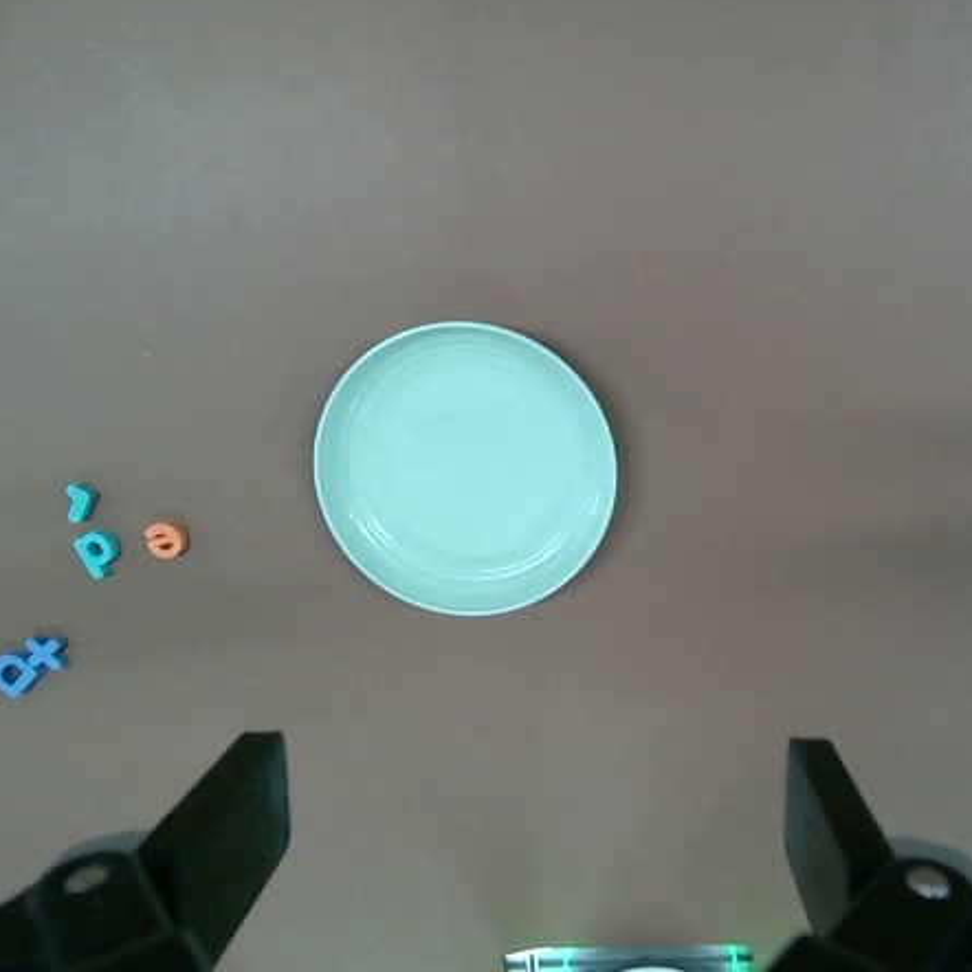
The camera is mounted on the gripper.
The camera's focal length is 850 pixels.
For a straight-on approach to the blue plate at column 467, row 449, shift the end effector 8 cm left and 1 cm up.
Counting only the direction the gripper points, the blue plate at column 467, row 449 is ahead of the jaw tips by 41 cm.
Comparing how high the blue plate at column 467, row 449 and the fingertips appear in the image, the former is higher.
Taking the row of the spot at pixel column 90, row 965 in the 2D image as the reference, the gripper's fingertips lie above it.
